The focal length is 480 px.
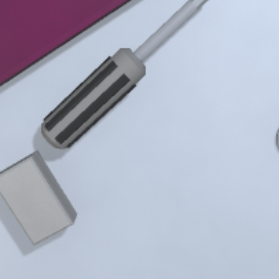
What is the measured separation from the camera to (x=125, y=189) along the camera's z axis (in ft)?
0.90

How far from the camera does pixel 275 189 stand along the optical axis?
0.896 ft

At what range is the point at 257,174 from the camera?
0.890ft

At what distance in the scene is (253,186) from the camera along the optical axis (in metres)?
0.27

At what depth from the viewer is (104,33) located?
258mm

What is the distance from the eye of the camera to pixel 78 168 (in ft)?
0.89
